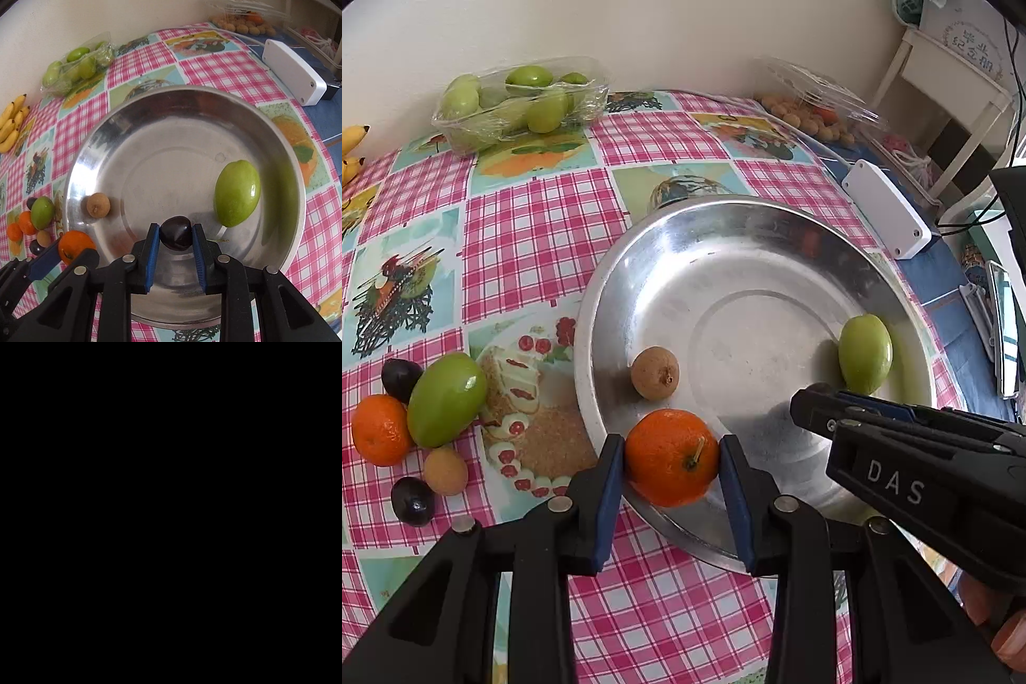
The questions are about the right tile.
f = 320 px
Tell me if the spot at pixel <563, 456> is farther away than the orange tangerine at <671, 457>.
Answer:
yes
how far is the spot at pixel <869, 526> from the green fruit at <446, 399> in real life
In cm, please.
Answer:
I'd say 17.2 cm.
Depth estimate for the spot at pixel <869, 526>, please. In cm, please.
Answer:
I'd say 6.3 cm.
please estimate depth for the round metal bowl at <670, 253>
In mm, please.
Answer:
About 199 mm.
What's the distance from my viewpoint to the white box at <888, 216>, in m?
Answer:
It's 0.274 m away.
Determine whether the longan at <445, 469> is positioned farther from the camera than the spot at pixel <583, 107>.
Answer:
no
